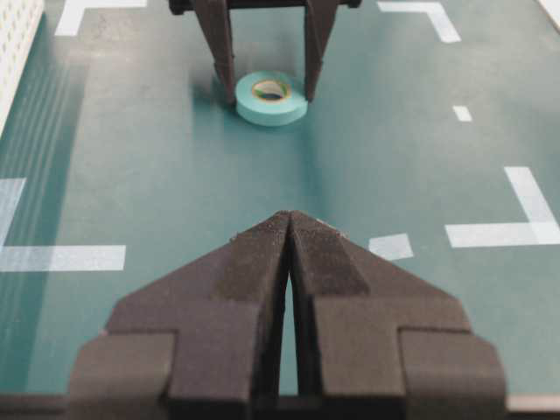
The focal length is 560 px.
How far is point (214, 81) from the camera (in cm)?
42.7
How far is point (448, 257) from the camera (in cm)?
32.6
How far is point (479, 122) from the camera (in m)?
0.413
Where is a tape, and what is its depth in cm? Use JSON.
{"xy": [271, 98], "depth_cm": 41.5}
